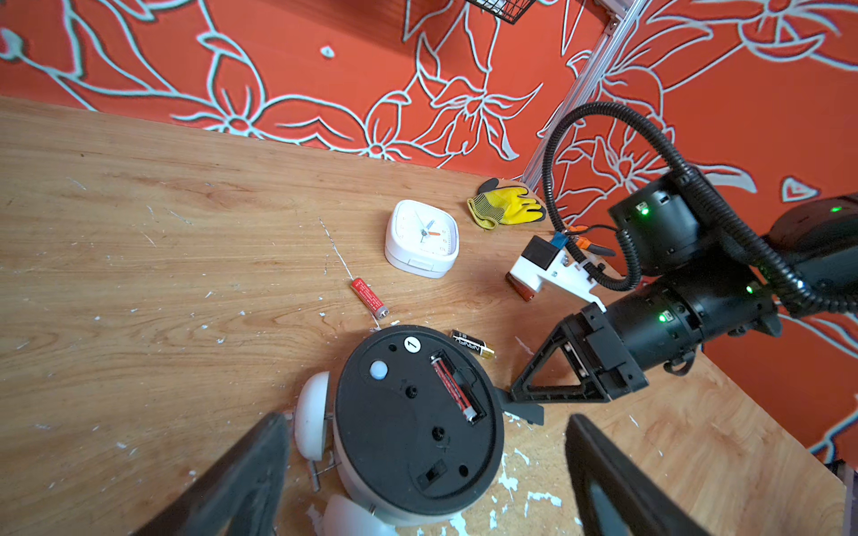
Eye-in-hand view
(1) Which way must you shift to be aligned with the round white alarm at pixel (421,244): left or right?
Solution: From what I can see, left.
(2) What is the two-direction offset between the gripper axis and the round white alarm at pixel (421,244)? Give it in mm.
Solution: It's 15 millimetres left and 66 millimetres down.
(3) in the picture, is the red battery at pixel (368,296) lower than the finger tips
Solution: No.
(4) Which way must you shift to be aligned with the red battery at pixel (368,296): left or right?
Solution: From what I can see, left.
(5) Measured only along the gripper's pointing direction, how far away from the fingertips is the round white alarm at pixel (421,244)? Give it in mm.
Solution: Approx. 281 millimetres.
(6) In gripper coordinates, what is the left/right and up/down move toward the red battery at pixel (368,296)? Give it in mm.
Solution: Shift 67 millimetres left and 82 millimetres down.
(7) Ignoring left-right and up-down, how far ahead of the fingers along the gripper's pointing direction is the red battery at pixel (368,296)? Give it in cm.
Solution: 19.5 centimetres.
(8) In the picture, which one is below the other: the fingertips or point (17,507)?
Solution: Point (17,507) appears below the fingertips in the picture.
